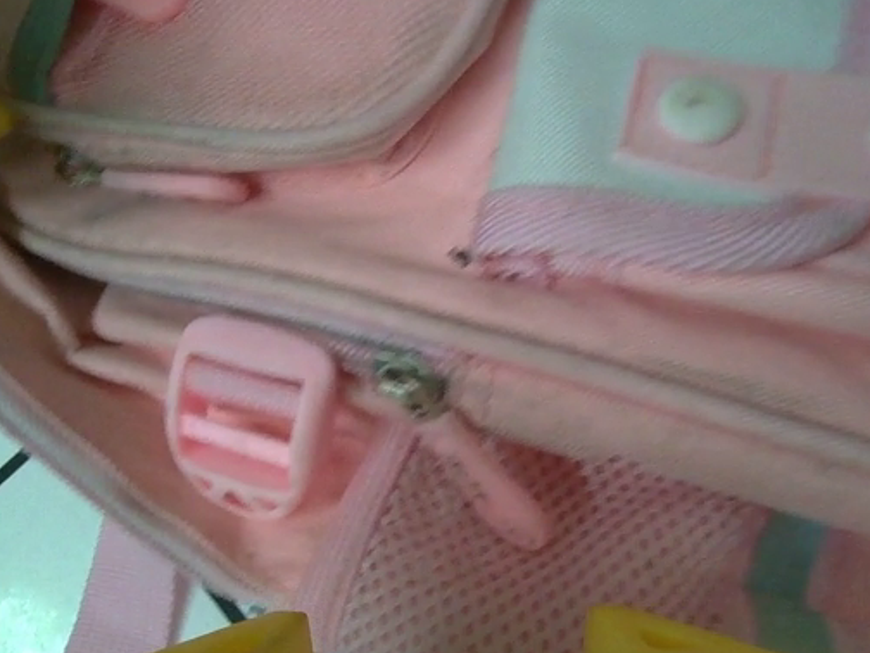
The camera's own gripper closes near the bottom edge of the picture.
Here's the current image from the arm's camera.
> What's the spacing between the jaw tips and the bag at (447, 303)? Tell me briefly.
Something like 5.4 cm.
> How far forward of the tool tip is the metal zipper slider at (404, 377), along the tool axis? Tell me briefly.
Estimated 3.6 cm.
> How much should the hand move in the plane normal to the approach direction to point right at the metal zipper slider at (404, 377)? Use a full sentence.
Move 0.6 cm to the left and 2.3 cm up to align with the metal zipper slider at (404, 377).
